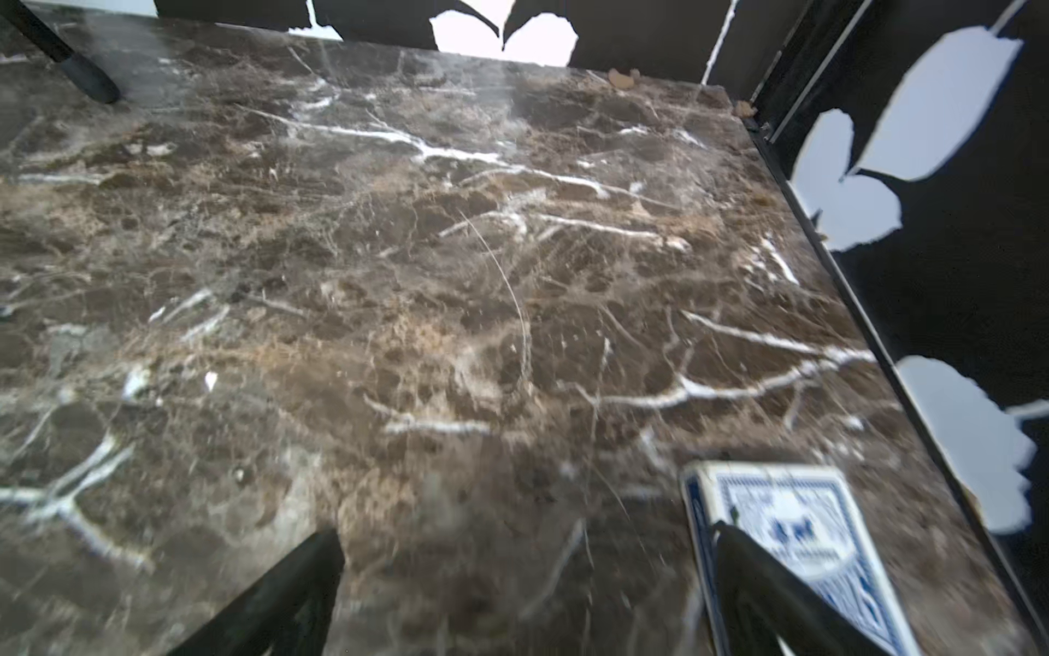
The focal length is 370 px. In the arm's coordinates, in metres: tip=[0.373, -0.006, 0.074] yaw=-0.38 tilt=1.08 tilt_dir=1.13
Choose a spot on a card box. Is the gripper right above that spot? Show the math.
Card box: at (795, 522)
Going straight down, the gripper lands at: (501, 570)
Gap right in the picture ≈ 0.118 m
Gap up in the picture ≈ 0.016 m
Picture right, in the arm's axes = (cos(yaw), sin(yaw)) = (cos(-0.38), sin(-0.38)) = (0.929, -0.371)
Picture up, in the arm's axes = (-sin(yaw), cos(yaw)) = (0.371, 0.929)
Move = gap right × picture right + gap up × picture up = 0.118 × (0.929, -0.371) + 0.016 × (0.371, 0.929) = (0.116, -0.029) m
New position = tip + move = (0.373, -0.006) + (0.116, -0.029) = (0.489, -0.035) m
Length of the move = √(0.116² + (-0.029)²) = 0.120 m
Lined up (within 0.02 m)? 0.120 ≥ 0.02, so no
